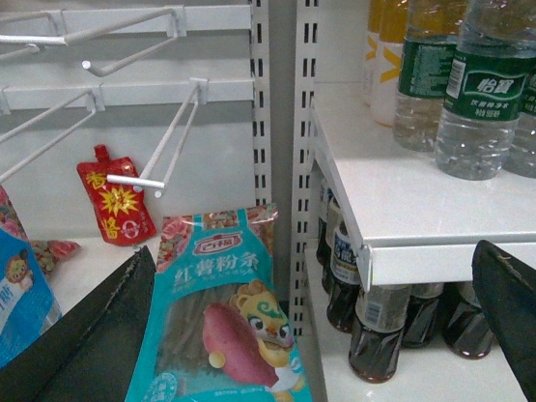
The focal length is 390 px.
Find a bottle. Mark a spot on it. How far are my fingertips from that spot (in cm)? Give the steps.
Where the fingertips would meet: at (309, 268), depth ≈ 10.0 cm
Bottle: at (502, 34), depth ≈ 30.6 cm
Ahead = object depth − fingertip depth = 30.6 − 10.0 = 20.6 cm
Right of the fingertips ≈ 17.3 cm
Down from the fingertips ≈ -14.0 cm
Total distance = √(ahead² + right² + down²) = √(20.6² + 17.3² + (-14.0)²) = 30.3 cm
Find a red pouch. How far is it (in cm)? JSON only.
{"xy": [123, 215], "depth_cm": 64.7}
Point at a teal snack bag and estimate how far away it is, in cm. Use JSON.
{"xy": [219, 341], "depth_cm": 44.2}
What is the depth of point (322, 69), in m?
0.579
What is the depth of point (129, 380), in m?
0.087
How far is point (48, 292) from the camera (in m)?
0.487
